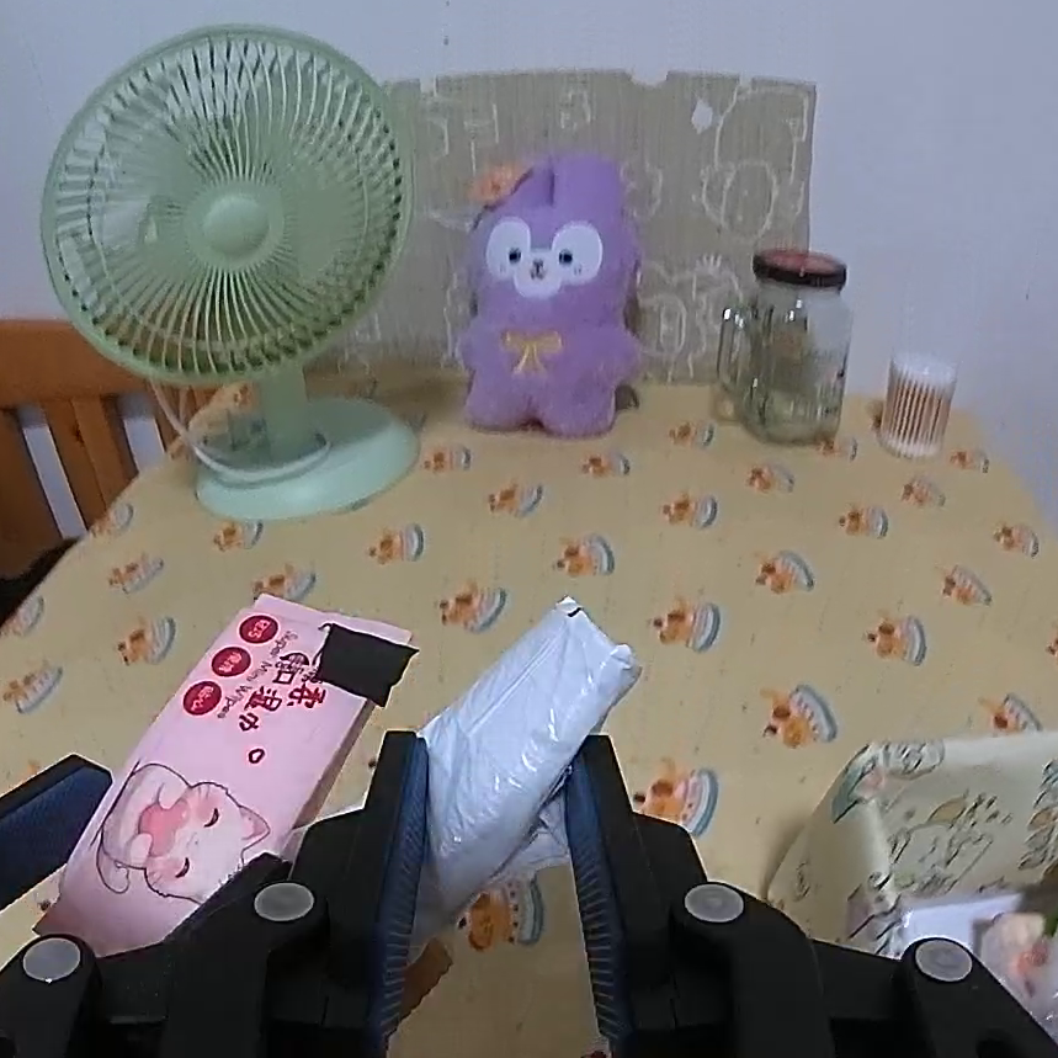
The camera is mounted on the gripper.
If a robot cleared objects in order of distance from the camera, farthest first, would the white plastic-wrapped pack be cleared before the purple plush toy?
No.
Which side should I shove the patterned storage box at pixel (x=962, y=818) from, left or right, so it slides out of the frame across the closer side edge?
Left.
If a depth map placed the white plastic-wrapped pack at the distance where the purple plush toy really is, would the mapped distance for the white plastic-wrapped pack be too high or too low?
Too high.
